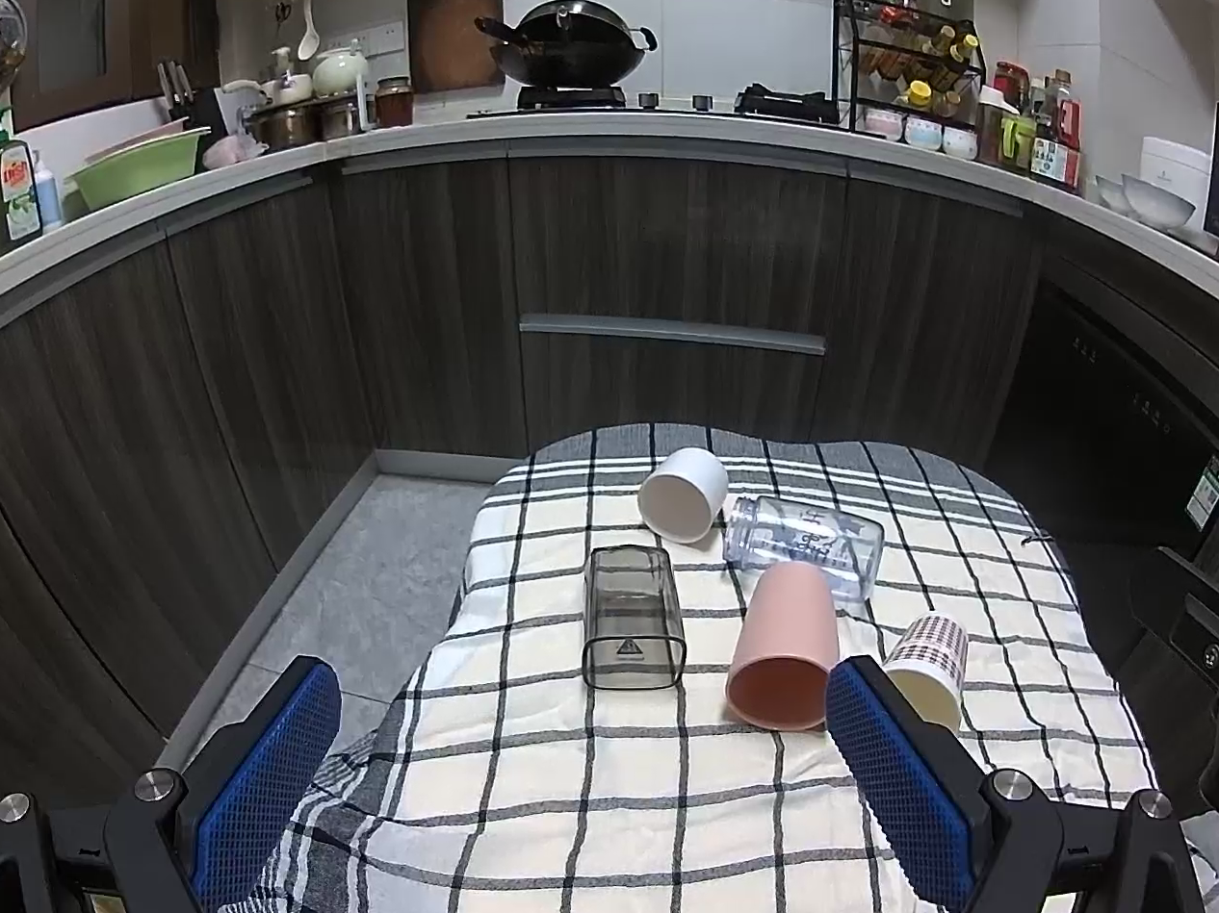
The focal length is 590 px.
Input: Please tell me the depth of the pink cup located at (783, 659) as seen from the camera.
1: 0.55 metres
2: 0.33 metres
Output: 2
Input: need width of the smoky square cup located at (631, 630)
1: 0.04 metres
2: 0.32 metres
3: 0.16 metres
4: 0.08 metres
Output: 4
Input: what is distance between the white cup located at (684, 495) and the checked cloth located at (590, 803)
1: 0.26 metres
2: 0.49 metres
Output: 1
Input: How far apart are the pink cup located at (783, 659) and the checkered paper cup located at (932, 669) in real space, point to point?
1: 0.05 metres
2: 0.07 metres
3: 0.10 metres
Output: 3
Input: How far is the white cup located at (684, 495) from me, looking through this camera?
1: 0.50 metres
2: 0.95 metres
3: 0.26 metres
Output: 1
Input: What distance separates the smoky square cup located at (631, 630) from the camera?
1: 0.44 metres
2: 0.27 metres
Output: 1
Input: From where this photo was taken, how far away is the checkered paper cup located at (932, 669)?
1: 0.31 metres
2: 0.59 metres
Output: 1
